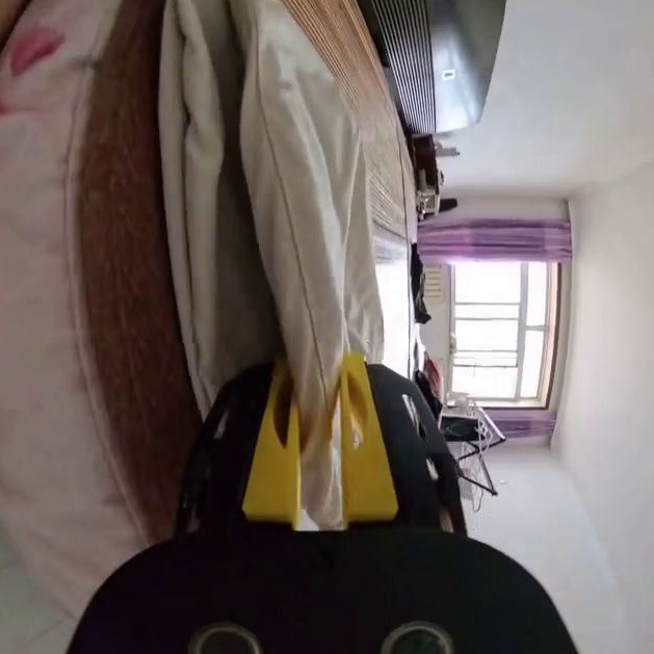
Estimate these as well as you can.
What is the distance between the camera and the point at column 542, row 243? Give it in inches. about 217.4 in
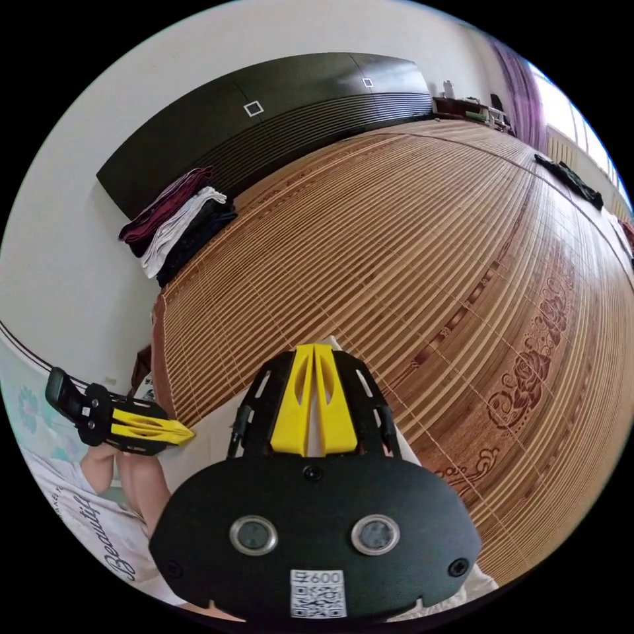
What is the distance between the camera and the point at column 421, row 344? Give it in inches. about 12.6 in
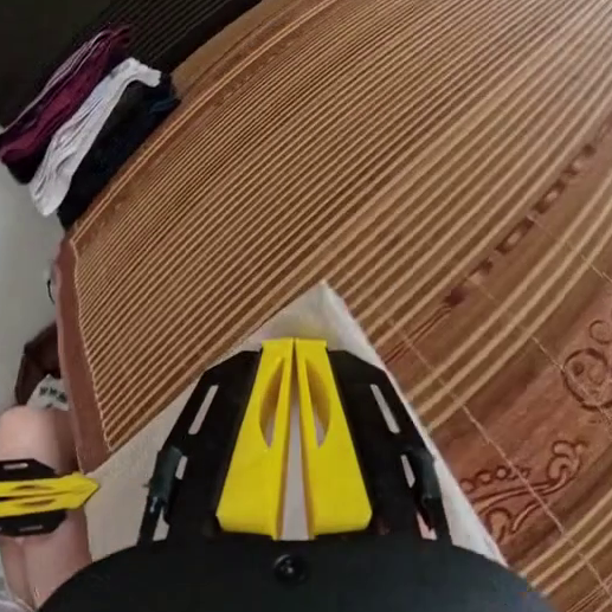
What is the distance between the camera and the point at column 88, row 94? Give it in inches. about 31.4 in
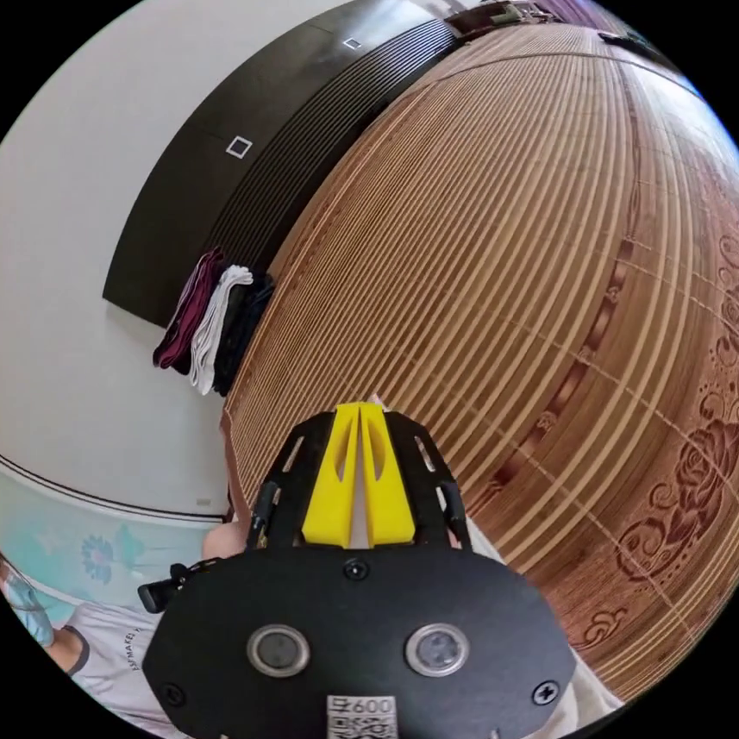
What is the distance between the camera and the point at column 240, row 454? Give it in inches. about 30.4 in
